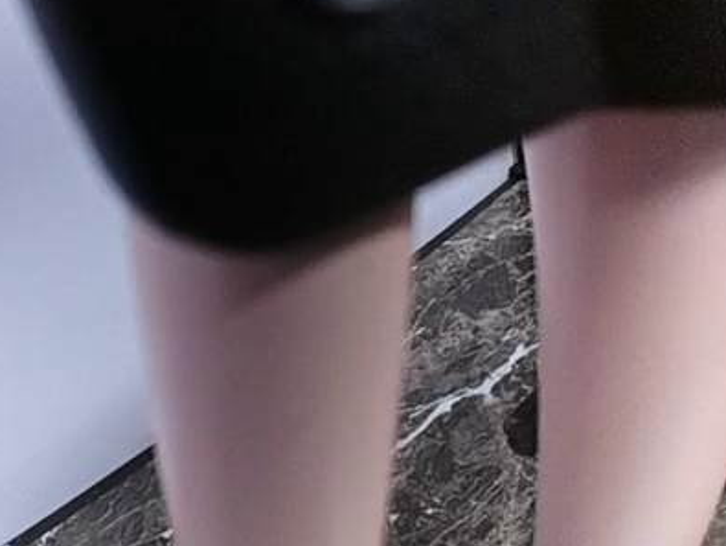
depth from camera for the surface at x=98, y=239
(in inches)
15 in
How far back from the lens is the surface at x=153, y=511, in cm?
38 cm
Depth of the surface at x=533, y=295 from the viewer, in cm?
49 cm
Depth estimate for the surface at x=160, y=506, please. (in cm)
38 cm
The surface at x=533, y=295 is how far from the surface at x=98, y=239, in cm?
33 cm
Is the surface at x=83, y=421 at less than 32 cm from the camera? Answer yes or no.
no
